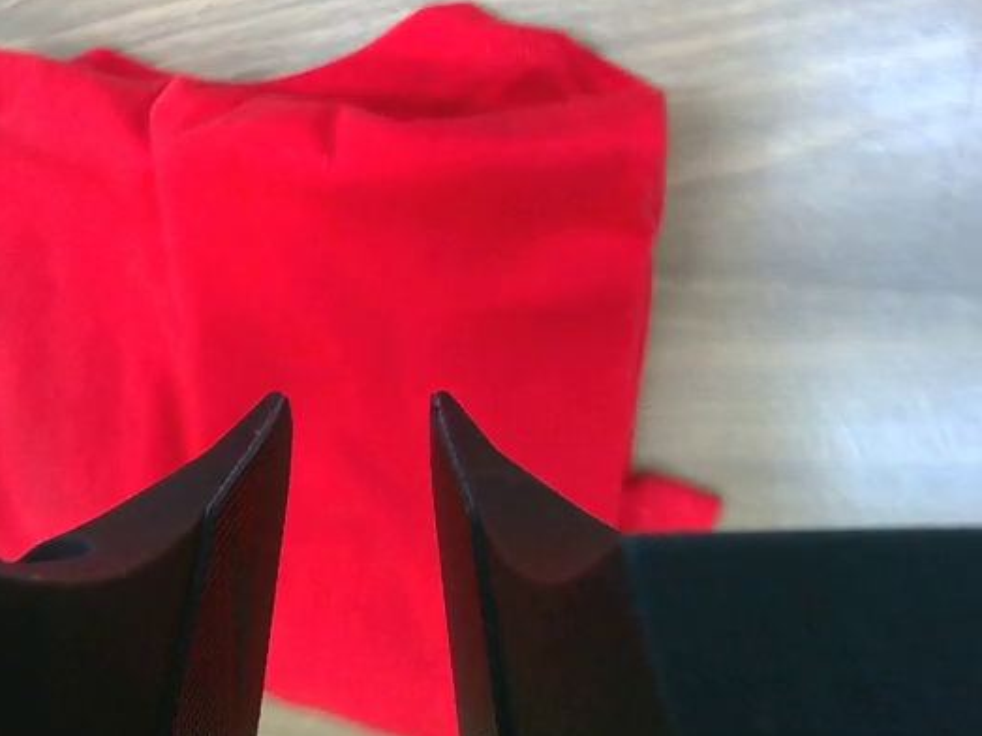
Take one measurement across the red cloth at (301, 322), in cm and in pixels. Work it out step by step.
Physical size ≈ 20.9 cm
Opposite edges: (270, 81), (353, 720)
Size in the image = √((353 - 270)² + (720 - 81)²) = 644 px
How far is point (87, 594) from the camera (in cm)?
5.0
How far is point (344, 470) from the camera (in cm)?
22.2
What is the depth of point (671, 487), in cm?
20.0
